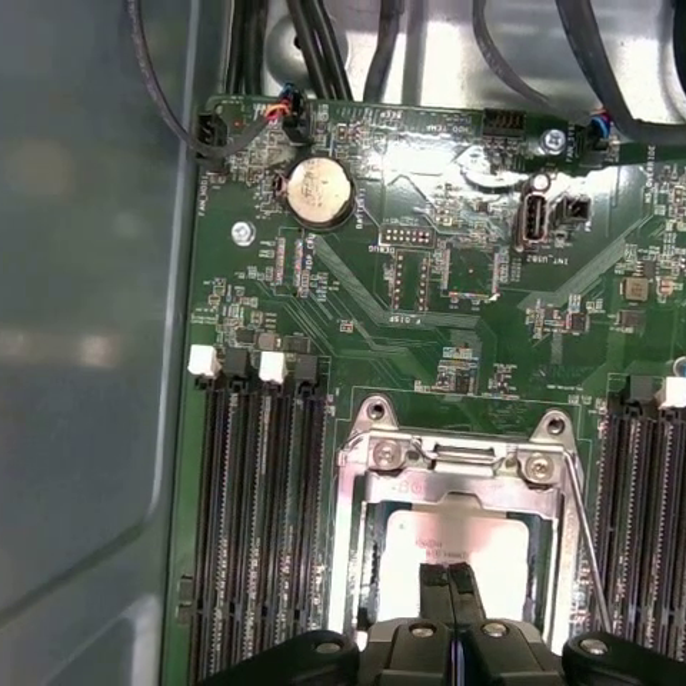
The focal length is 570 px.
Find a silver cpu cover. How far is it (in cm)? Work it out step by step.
Pixel: (425, 496)
Edges: (336, 512), (578, 531)
Size in pixels = √((578 − 336)² + (531 − 512)²) = 243 px
Real size ≈ 7.5 cm
Depth = focal length × real size / size in pixels = 570 × 7.5 / 243 = 17.6 cm
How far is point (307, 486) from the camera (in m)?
0.18
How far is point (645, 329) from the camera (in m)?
0.17
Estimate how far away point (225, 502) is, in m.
0.18
